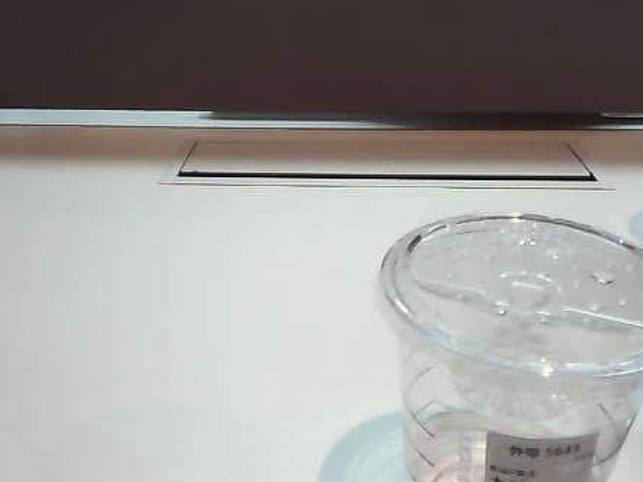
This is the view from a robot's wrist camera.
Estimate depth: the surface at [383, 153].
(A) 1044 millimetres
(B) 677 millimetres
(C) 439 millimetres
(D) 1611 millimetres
B
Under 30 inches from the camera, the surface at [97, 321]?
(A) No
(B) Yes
B
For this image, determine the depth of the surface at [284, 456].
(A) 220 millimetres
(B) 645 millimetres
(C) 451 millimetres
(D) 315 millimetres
D
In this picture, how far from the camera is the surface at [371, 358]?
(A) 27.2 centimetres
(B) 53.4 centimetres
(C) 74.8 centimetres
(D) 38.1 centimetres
D
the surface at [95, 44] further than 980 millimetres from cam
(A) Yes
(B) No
B
